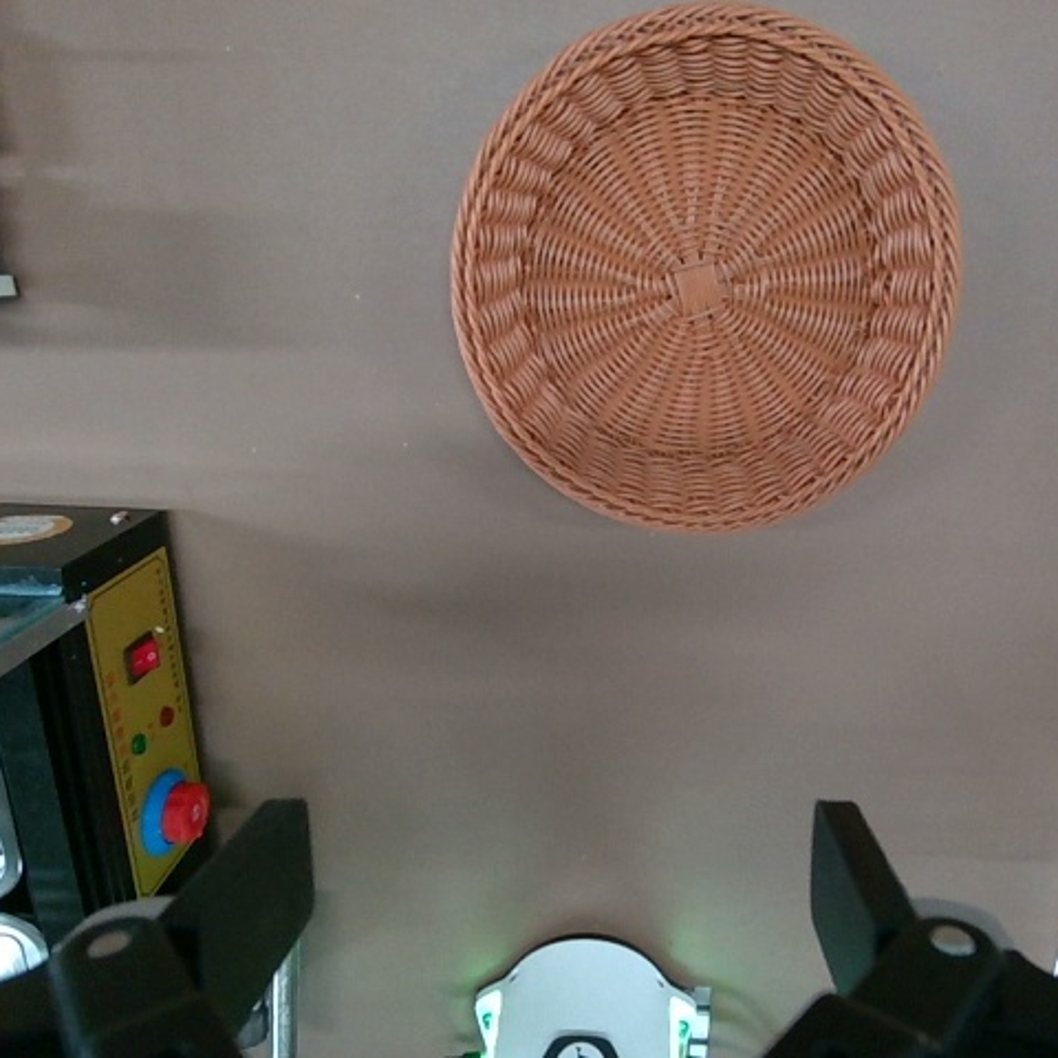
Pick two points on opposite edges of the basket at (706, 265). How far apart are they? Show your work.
Actual size ~ 29.1 cm
Edge pixels: (452, 267), (957, 267)
Size in pixels = 957 - 452 = 505 px
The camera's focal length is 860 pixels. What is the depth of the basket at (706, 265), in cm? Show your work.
Distance = focal length * actual size / size in pixels = 860 * 29.1 / 505 = 49.6 cm
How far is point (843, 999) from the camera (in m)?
0.088
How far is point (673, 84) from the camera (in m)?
0.493
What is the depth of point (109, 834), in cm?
53.1
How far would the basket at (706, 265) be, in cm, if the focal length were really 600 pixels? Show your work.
Distance = focal length * actual size / size in pixels = 600 * 29.1 / 505 = 34.6 cm
